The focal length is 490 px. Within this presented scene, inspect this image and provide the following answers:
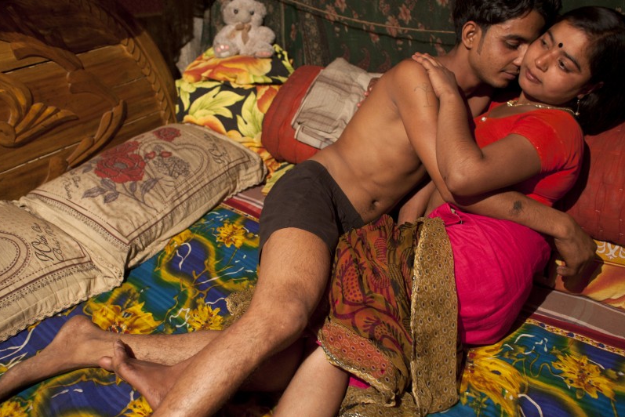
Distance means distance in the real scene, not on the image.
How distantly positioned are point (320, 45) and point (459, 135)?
54.5 inches

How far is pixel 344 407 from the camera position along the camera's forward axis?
1.35m

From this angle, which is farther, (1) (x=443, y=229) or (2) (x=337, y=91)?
(2) (x=337, y=91)

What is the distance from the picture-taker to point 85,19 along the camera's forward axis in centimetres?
222

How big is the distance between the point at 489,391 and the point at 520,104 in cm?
93

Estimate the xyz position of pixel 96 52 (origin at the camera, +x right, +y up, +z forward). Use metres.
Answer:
(-1.04, 0.75, 2.31)

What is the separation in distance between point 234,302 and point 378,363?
1.73 feet

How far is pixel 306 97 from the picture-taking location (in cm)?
232

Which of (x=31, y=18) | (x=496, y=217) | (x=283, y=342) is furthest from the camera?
(x=31, y=18)

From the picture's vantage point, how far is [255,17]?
265 cm

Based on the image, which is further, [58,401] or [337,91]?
[337,91]

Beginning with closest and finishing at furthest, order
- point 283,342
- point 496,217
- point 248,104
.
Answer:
1. point 283,342
2. point 496,217
3. point 248,104

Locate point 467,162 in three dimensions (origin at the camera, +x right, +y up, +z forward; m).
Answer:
(0.44, 0.13, 1.41)

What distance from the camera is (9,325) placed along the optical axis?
1674mm

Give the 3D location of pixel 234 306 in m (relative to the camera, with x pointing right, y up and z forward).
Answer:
(-0.25, -0.32, 1.59)

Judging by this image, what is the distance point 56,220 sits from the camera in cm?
198

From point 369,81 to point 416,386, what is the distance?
1427 mm

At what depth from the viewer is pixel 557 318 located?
1.73 meters

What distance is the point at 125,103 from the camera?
251cm

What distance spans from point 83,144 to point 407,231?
5.47 feet

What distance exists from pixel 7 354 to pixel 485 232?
162 cm

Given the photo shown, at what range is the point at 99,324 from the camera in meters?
1.75

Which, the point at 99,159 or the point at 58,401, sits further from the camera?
the point at 99,159
